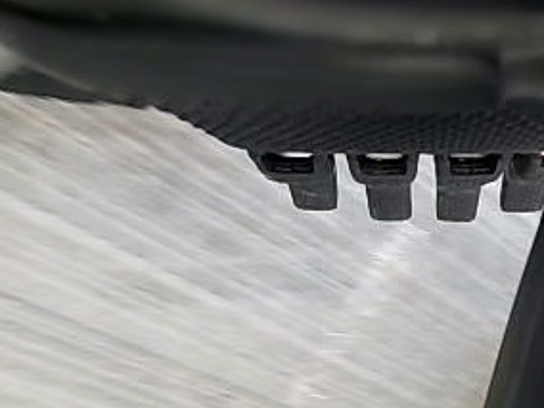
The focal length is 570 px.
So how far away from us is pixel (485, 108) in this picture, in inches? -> 2.2 in
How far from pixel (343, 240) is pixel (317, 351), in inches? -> 5.9 in
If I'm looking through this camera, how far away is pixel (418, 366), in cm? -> 77.7 cm
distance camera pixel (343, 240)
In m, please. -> 0.710 m
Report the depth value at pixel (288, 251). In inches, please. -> 27.3 in
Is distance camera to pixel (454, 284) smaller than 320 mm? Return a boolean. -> False
